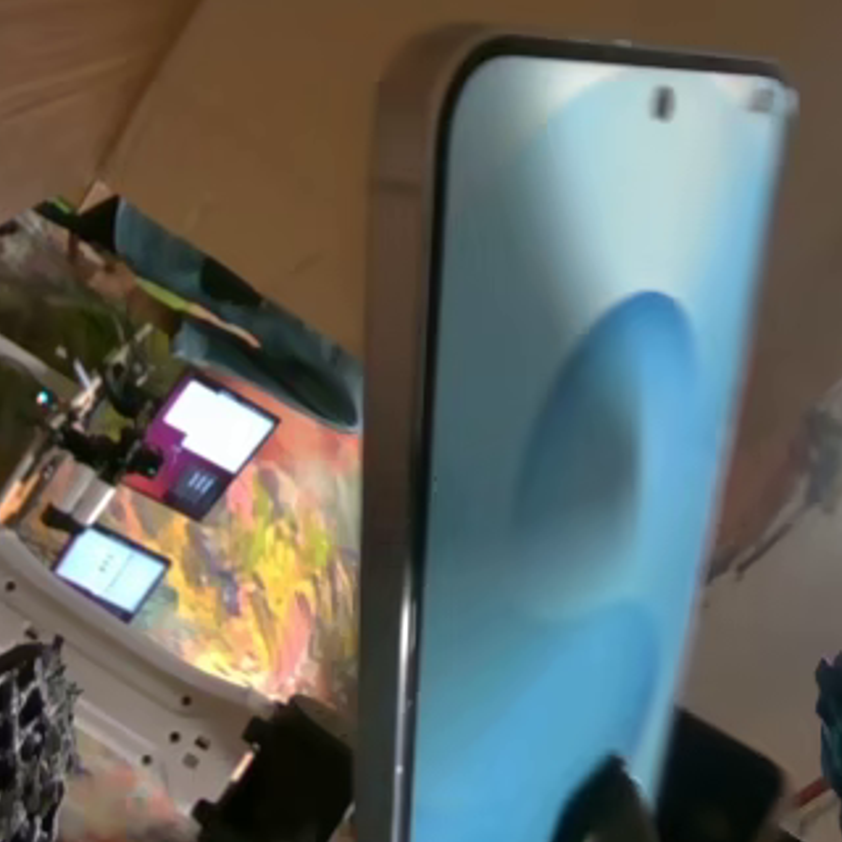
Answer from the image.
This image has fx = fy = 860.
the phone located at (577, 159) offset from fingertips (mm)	12 to the right, then 55 up, then 17 forward
